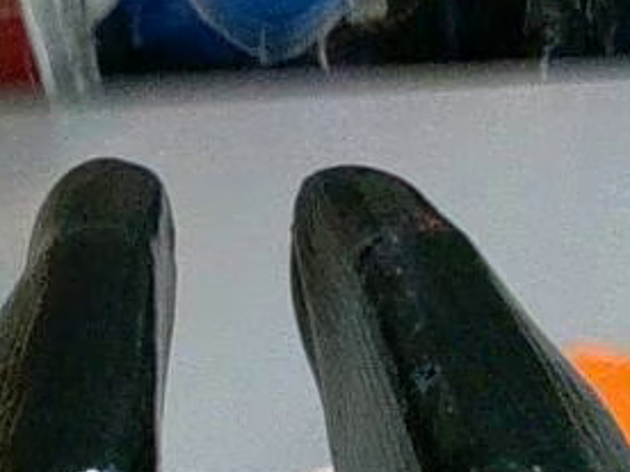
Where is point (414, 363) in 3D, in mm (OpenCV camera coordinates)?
(7, 9, 68)

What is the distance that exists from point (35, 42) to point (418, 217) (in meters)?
0.892

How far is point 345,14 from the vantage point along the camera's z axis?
869 millimetres

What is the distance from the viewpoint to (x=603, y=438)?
0.223 ft

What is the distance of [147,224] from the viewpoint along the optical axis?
0.269 feet

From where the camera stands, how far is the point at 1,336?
68 mm

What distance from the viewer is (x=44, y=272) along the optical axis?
0.073m

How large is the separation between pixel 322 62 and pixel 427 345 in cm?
82.7

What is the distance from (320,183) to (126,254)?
2.6 cm

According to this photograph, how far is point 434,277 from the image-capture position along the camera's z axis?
76 mm

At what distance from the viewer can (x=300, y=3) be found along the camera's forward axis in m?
0.870

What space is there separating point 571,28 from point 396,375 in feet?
3.150

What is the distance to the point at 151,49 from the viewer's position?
36.39 inches

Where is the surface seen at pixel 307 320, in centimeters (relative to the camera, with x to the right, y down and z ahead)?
(-0.1, 0.9, 9.9)

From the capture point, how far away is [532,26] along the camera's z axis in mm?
980

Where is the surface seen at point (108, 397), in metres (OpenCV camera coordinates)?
(-0.014, 0.011, 0.062)
